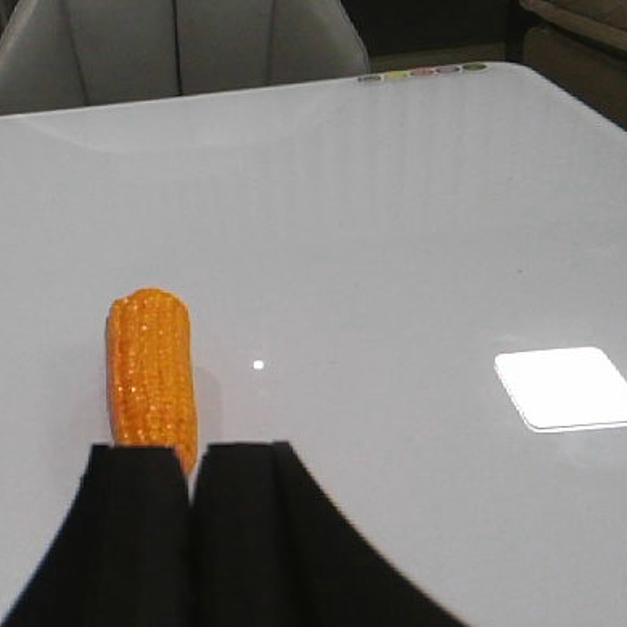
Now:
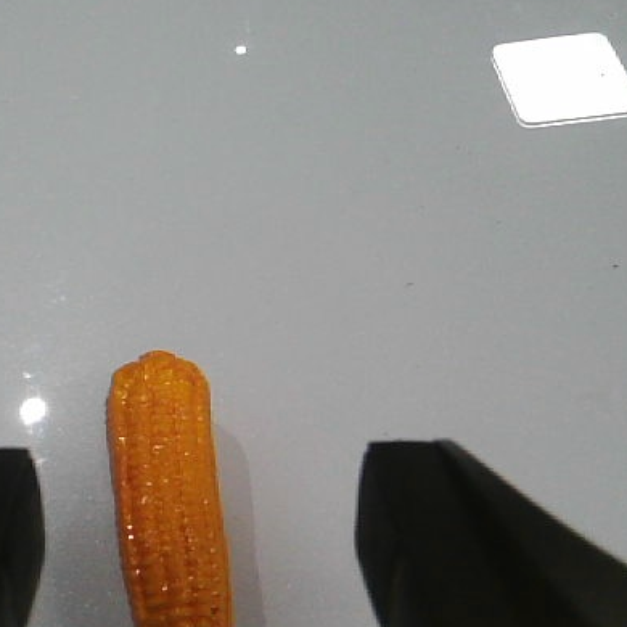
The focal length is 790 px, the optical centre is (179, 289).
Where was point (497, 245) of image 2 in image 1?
[430, 262]
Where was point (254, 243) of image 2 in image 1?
[236, 267]
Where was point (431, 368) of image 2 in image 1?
[375, 327]
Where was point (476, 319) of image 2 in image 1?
[413, 300]
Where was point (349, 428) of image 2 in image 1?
[306, 361]
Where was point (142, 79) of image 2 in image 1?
[154, 189]
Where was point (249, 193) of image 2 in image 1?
[234, 242]
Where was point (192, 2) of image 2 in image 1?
[197, 151]
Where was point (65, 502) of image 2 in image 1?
[65, 409]
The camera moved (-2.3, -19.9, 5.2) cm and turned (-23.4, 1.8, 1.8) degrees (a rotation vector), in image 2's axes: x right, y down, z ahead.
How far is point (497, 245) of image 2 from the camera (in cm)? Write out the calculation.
Match in image 1: (430, 262)
Lens distortion: small
Without the rotation = (430, 262) rotated by (23.4, -1.8, -1.8) degrees = (421, -92)
Parallax in y = -92 - 245 = -337 px
Pixels from centre = -92 - 289 = -381 px
Depth = (focal length · move down - pixels from centre · move ahead) / parallax = (790 · (-19.9) - (-381) · 5.2) / (-337) = (-15721 - (-1981.2)) / (-337) = -13739.8 / (-337) = 40.8 cm
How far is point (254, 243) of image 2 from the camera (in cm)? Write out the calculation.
Match in image 1: (236, 267)
Lens distortion: small
Without the rotation = (236, 267) rotated by (23.4, -1.8, -1.8) degrees = (209, -81)
Parallax in y = -81 - 243 = -324 px
Pixels from centre = -81 - 289 = -370 px
Depth = (focal length · move down - pixels from centre · move ahead) / parallax = (790 · (-19.9) - (-370) · 5.2) / (-324) = (-15721 - (-1924)) / (-324) = -13797 / (-324) = 42.6 cm
